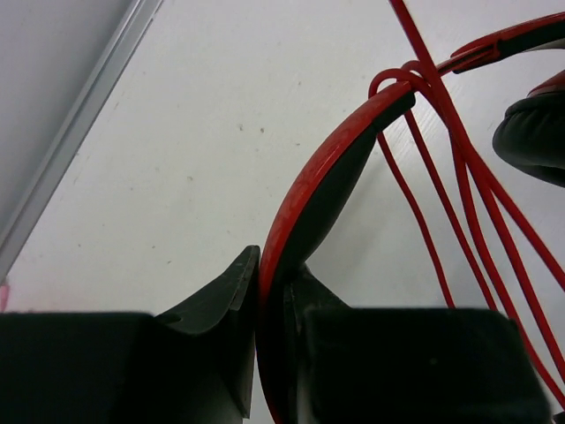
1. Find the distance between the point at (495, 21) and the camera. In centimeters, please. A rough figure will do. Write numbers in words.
Thirty-seven centimetres
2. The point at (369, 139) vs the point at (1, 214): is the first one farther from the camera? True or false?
False
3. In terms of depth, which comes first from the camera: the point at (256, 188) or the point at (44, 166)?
The point at (256, 188)
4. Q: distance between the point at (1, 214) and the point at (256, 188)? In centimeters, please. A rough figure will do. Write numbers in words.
Thirty-nine centimetres
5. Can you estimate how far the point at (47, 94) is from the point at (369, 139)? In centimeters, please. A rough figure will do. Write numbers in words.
Fifty-one centimetres
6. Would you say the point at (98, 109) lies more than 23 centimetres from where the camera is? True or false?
True
